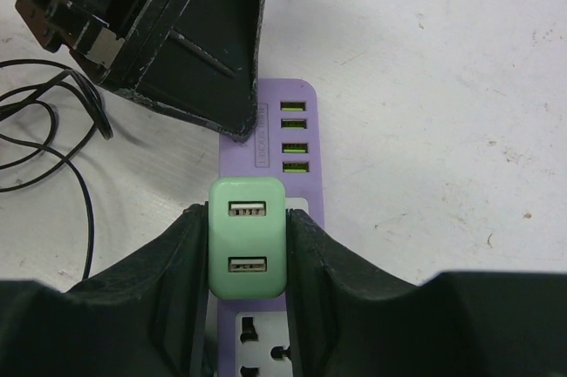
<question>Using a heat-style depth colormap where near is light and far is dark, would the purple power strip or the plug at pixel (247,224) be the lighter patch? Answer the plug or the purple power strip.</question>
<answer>the plug</answer>
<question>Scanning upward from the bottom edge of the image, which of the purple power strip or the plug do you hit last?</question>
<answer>the purple power strip</answer>
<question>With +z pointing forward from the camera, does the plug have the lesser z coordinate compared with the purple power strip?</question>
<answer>yes</answer>
